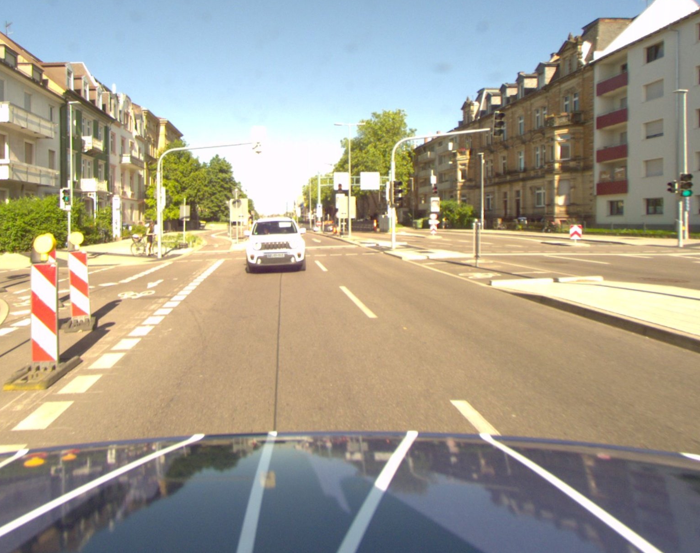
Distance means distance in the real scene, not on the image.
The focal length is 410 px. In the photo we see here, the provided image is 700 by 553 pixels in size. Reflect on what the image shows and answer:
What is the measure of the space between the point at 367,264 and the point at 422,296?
242 inches

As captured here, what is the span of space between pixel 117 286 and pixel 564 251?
2038cm

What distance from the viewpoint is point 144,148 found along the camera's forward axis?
49.0 metres

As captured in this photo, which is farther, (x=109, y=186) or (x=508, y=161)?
(x=508, y=161)

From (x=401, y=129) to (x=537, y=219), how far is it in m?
31.4

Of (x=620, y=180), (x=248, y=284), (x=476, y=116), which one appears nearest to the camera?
(x=248, y=284)

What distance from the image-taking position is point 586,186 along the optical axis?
130 feet

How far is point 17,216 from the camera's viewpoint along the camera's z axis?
18733 mm

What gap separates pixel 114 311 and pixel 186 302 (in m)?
1.46

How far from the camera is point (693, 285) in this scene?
1142 centimetres

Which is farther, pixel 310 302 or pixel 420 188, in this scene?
pixel 420 188

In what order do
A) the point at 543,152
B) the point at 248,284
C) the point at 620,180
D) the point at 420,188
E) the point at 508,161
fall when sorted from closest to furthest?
1. the point at 248,284
2. the point at 620,180
3. the point at 543,152
4. the point at 508,161
5. the point at 420,188

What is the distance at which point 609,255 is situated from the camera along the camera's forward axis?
19.9 metres

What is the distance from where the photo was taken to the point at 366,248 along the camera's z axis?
22.4 meters

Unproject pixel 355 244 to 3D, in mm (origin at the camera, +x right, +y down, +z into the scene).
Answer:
(72, -1911, 24963)

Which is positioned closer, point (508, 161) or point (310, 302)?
point (310, 302)

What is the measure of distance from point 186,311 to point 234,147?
13.1m

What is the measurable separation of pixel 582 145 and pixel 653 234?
1222cm

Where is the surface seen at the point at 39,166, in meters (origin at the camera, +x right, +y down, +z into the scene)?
(-20.49, -7.02, 23.44)

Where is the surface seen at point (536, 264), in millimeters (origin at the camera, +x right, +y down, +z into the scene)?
(6115, -514, 15643)

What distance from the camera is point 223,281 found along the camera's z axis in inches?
454

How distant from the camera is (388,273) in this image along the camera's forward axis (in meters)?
13.1

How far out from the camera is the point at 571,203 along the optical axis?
132 ft
